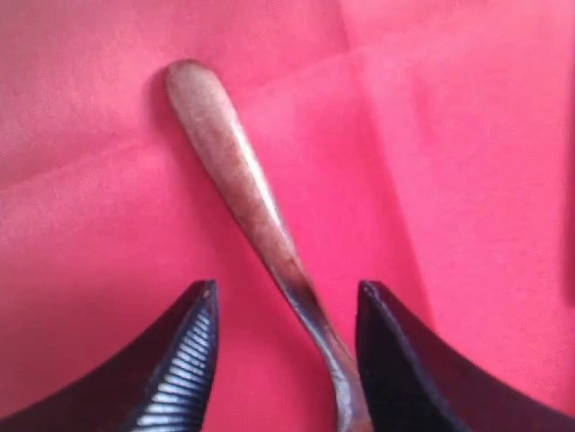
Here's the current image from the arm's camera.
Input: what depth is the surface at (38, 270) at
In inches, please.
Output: 5.4 inches.
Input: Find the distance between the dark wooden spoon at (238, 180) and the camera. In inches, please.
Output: 4.9 inches.
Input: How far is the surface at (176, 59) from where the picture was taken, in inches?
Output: 4.7 inches.
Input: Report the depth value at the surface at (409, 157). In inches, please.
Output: 5.1 inches.
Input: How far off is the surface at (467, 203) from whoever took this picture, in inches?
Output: 5.3 inches.
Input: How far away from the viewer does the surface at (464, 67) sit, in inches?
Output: 4.8 inches.
